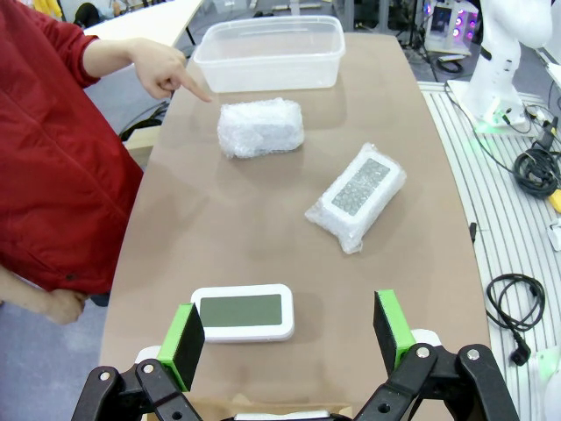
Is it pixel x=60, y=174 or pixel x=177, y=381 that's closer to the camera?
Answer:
pixel x=177, y=381
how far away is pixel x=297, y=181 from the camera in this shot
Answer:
approx. 55.3 centimeters
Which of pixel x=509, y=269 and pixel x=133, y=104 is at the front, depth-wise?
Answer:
pixel x=509, y=269
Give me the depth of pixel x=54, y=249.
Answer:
approx. 48.3 centimeters
